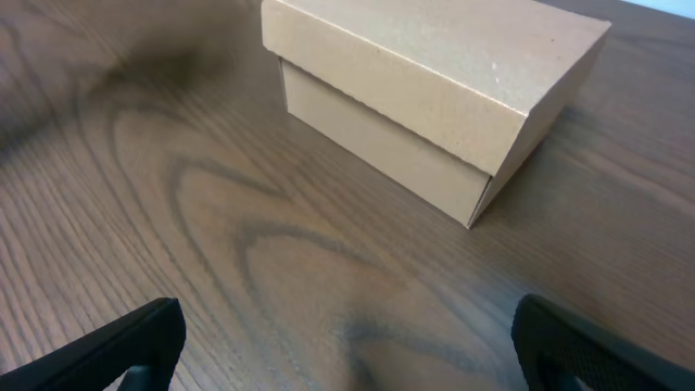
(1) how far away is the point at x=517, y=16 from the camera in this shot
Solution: Around 22.8 cm.
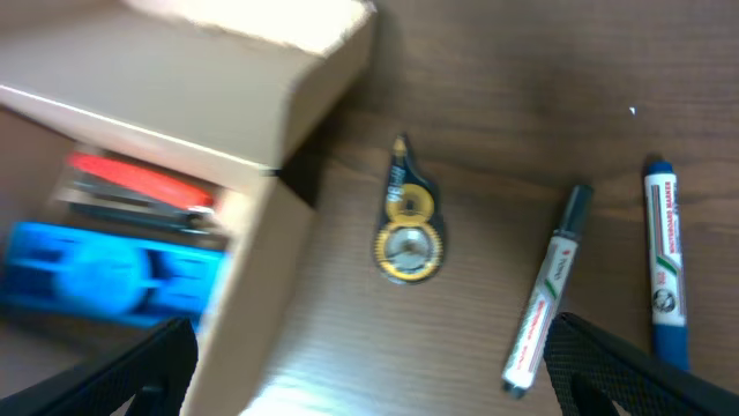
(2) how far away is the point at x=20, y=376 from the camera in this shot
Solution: Around 24.1 cm.
